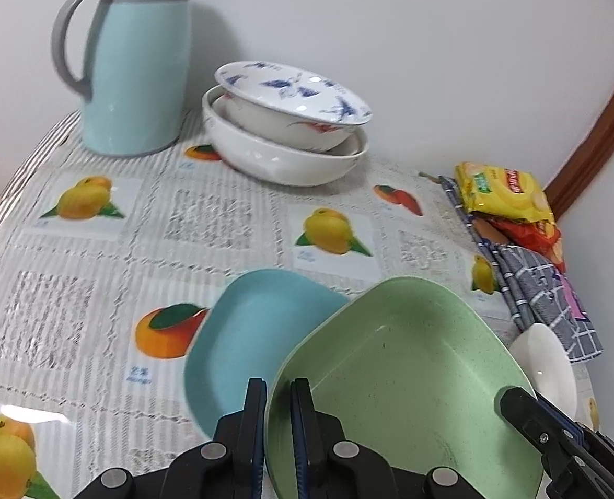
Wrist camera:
Q: Give a pixel on a light blue thermos jug, and its distance along the optical axis in centimeters.
A: [135, 58], 24 cm
Q: At which pixel can you see a white bowl, and how far away, in centimeters?
A: [281, 158], 30 cm
Q: blue-patterned bowl visible? (yes/no)
A: Yes
Q: Find the real distance, not the image one, between the spot at pixel [308, 211] and the pale green square plate @ [406, 393]. In centimeters, please. A rough figure will do.
A: 23 cm
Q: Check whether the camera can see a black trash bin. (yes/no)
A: No
